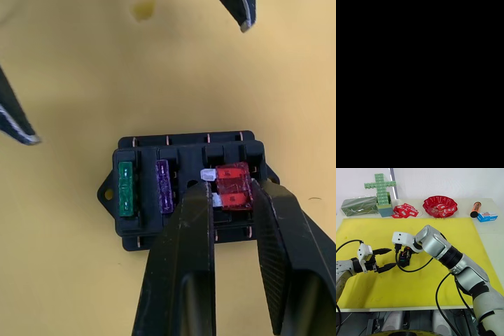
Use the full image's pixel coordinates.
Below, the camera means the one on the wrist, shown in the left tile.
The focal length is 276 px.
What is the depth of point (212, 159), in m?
0.115
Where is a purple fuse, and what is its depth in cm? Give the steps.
Location: (164, 185)
Edges: (161, 159), (168, 213)
Size in the image = √((168 - 161)² + (213 - 159)²) = 54 px
Actual size ≈ 2.1 cm
Distance from the camera = focal length · actual size / size in the image = 276 · 2.1 / 54 = 10.7 cm
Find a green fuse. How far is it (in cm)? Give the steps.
Location: (126, 188)
Edges: (126, 162), (126, 216)
Size in the image = 216 - 162 = 54 px
Actual size ≈ 2.1 cm
Distance from the camera = focal length · actual size / size in the image = 276 · 2.1 / 54 = 10.7 cm
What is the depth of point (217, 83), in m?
0.138
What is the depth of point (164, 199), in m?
0.106
